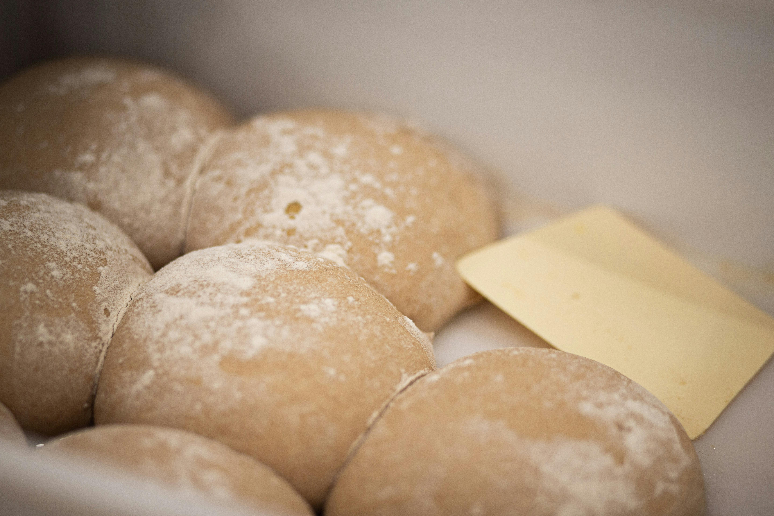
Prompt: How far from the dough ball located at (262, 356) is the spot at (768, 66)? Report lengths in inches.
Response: From the spot at (768, 66) to the dough ball located at (262, 356) it is 11.7 in.

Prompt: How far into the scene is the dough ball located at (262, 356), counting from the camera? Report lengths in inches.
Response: The dough ball located at (262, 356) lies at roughly 9.6 in from the camera.

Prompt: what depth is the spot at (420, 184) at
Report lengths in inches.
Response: The camera is separated from the spot at (420, 184) by 14.1 in.

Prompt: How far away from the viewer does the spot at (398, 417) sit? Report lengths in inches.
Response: Relative to the camera, the spot at (398, 417) sits at a depth of 9.6 in.

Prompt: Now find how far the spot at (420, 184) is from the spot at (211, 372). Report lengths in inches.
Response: Between the spot at (211, 372) and the spot at (420, 184), the distance is 6.6 in.

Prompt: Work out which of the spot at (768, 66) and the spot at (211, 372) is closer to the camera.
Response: Of the spot at (768, 66) and the spot at (211, 372), the shallower in depth is the spot at (211, 372).

